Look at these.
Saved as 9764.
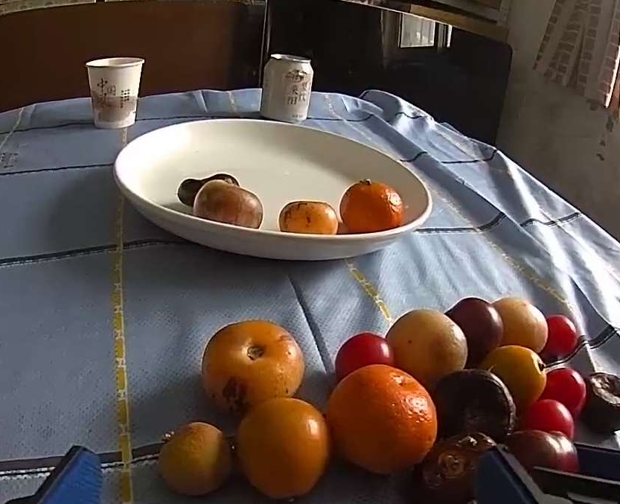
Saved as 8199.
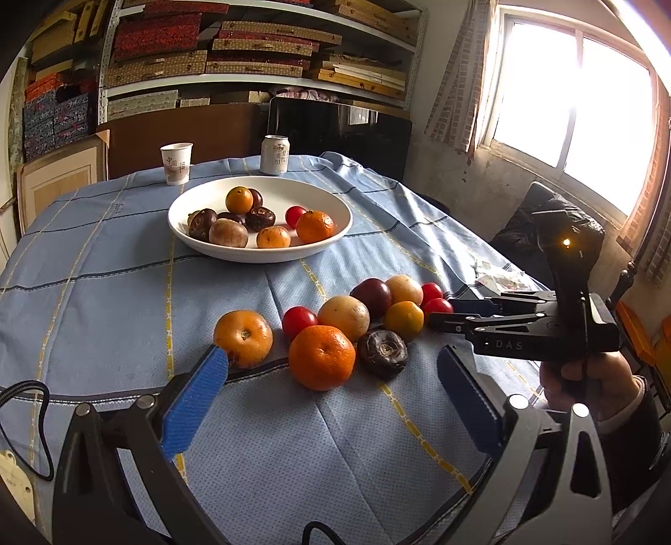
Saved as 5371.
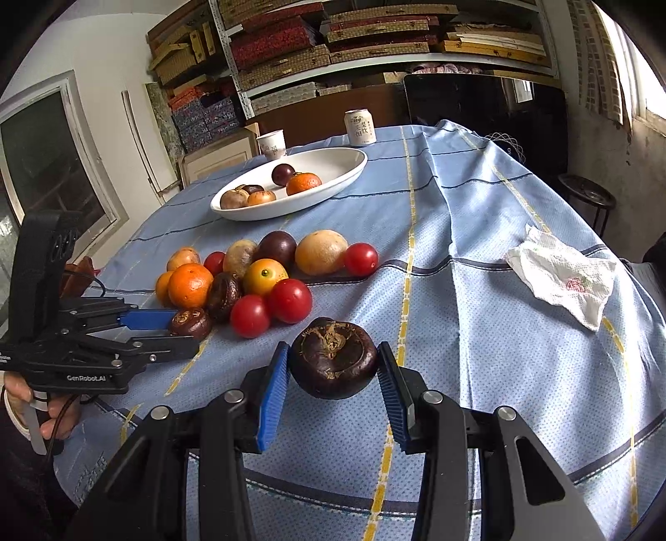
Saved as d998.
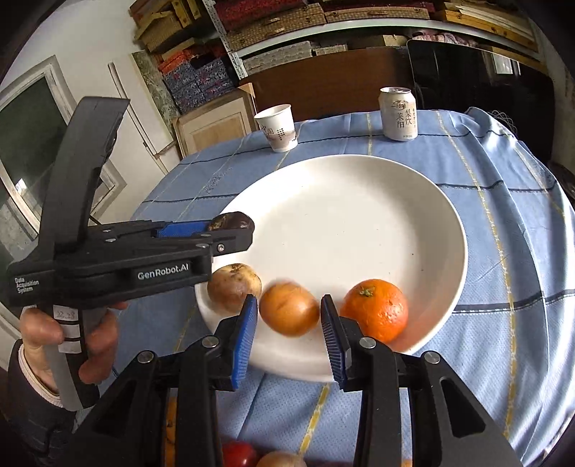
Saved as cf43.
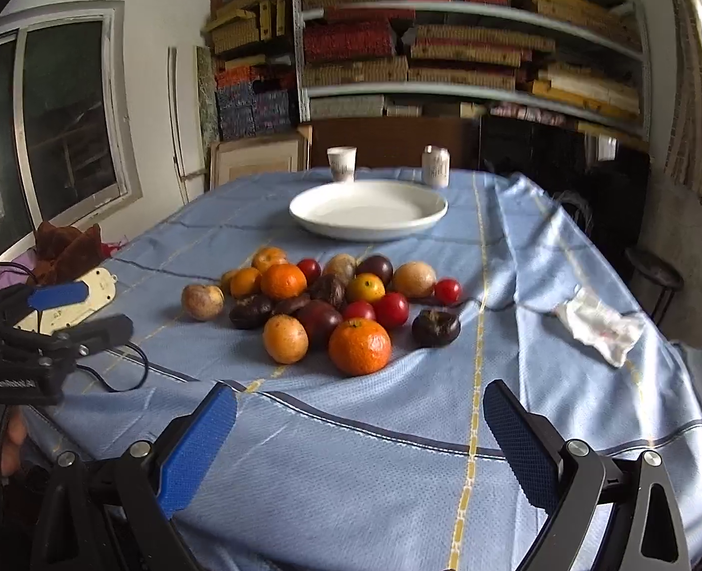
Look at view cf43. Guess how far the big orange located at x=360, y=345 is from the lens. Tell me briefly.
Approximately 217 mm.
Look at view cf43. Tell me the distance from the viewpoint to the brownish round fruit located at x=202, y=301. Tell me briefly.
Somewhere near 282 mm.
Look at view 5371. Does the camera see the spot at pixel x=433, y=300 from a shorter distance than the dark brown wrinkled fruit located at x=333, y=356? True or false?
false
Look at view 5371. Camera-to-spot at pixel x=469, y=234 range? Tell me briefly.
Looks like 212 mm.
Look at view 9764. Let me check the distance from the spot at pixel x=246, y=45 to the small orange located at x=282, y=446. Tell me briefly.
1381 mm
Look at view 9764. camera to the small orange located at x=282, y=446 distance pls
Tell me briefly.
Estimated at 152 mm.
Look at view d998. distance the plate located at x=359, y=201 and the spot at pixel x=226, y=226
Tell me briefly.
They're about 151 mm apart.
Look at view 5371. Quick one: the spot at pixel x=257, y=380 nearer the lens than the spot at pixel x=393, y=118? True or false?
true
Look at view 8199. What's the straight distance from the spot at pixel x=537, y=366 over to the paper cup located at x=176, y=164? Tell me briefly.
Estimated: 690 mm.
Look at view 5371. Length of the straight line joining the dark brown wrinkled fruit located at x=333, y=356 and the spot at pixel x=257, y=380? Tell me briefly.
~38 mm
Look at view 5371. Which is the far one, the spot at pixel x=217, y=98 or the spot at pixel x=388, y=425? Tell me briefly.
The spot at pixel x=217, y=98 is further.
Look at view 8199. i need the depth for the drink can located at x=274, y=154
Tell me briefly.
Approximately 527 mm.
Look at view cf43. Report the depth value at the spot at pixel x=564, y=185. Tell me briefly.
1151 mm from the camera.
